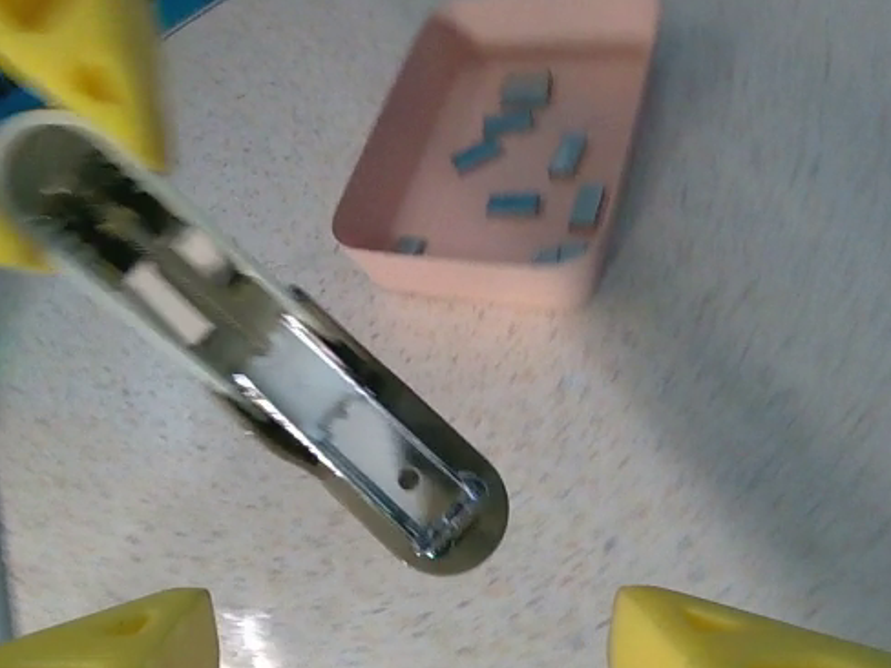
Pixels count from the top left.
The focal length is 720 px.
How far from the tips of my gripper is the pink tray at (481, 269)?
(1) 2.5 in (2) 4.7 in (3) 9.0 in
(3)
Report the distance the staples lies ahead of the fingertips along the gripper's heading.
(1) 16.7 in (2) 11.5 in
(2)
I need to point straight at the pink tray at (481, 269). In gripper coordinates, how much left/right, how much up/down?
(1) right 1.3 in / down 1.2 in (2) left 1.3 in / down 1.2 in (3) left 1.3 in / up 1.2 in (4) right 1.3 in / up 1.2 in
(1)
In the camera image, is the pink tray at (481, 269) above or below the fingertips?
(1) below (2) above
(2)
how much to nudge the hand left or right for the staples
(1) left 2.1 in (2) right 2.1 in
(2)
